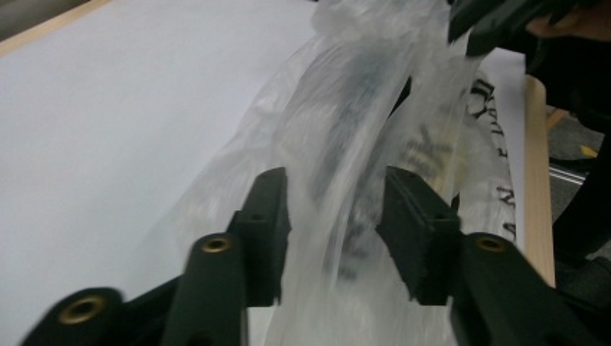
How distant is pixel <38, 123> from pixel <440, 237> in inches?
12.8 in
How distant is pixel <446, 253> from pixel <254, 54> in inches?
12.7 in
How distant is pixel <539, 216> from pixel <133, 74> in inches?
15.4 in
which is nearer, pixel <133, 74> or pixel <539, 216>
pixel <539, 216>
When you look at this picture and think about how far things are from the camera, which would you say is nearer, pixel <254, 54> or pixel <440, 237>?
pixel <440, 237>
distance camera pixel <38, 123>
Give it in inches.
10.3 in
